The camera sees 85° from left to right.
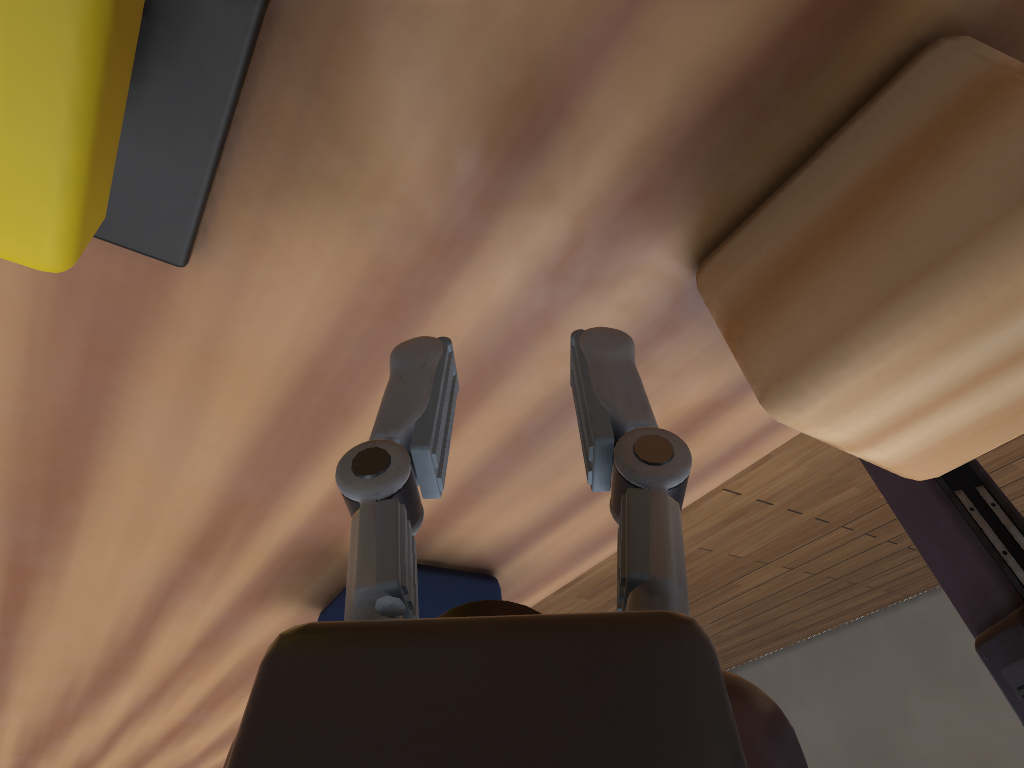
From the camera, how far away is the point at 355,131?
4.97 inches

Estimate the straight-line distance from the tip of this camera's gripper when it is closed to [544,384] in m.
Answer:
0.081

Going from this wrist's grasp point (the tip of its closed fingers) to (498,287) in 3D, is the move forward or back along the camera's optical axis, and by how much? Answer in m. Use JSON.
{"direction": "forward", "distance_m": 0.044}

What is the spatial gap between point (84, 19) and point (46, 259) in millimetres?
39

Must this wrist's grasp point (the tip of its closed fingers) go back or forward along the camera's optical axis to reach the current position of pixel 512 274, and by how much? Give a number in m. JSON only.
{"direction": "forward", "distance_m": 0.042}

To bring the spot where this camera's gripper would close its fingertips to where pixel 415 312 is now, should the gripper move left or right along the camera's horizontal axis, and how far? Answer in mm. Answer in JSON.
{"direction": "left", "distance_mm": 29}

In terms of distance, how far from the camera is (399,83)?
0.393 feet

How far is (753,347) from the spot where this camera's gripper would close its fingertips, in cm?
6.2

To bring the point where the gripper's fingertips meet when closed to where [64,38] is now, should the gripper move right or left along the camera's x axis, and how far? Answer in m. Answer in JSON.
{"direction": "left", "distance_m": 0.053}

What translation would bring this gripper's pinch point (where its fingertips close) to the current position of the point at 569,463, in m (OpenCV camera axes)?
(0.025, 0.033, 0.121)

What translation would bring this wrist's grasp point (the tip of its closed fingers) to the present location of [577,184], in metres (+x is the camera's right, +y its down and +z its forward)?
(0.017, -0.052, 0.023)

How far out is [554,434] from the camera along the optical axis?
224mm

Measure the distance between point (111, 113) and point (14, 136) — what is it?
0.48 inches

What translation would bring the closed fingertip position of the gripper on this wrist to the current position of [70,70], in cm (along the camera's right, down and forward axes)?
(-5.4, -4.0, -5.2)

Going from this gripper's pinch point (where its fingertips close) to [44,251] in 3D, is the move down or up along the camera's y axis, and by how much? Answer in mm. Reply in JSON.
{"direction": "up", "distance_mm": 22}

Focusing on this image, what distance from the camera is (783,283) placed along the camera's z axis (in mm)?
135

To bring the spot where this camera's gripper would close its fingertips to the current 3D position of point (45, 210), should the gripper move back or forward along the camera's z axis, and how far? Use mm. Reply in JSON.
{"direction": "back", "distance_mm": 40}

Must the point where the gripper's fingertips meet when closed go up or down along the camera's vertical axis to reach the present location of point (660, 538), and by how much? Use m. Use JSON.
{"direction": "down", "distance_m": 0.021}

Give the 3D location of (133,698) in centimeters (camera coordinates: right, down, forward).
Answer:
(-27.1, 22.5, 40.0)
